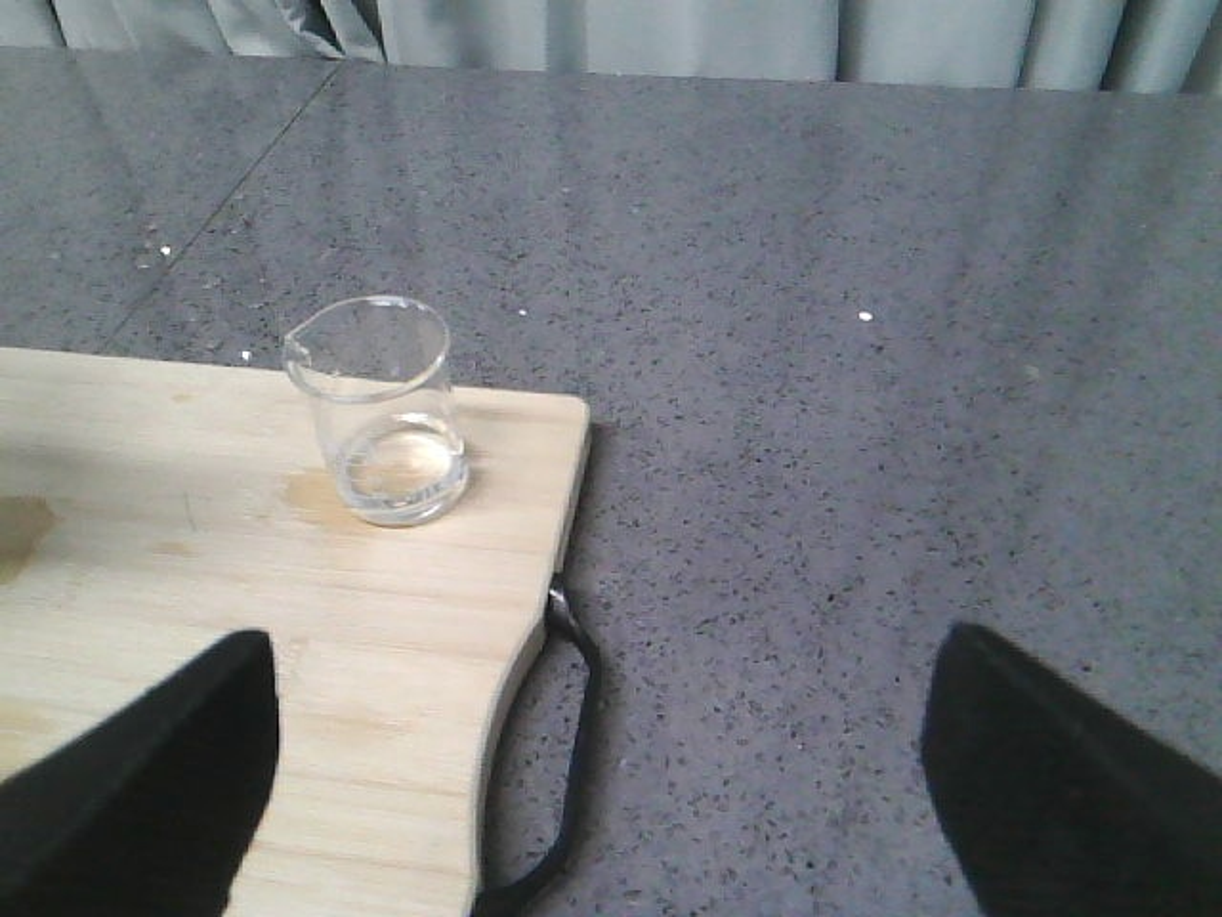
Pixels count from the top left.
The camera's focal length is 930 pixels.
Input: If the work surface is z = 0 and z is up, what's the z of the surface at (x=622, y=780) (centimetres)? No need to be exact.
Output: 0 centimeters
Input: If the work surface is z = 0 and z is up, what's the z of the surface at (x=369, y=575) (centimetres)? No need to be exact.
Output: 2 centimeters
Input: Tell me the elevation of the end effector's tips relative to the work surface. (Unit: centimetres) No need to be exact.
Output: 14 centimeters
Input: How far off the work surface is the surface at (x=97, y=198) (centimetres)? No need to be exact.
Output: 0 centimeters
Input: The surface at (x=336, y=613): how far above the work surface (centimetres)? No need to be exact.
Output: 2 centimeters
